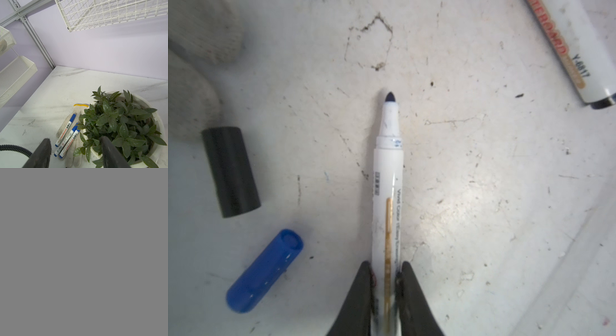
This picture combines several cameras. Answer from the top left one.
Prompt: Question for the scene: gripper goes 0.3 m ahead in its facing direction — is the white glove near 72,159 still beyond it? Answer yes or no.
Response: no

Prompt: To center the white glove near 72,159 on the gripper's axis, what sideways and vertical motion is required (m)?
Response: left by 0.004 m, down by 0.282 m

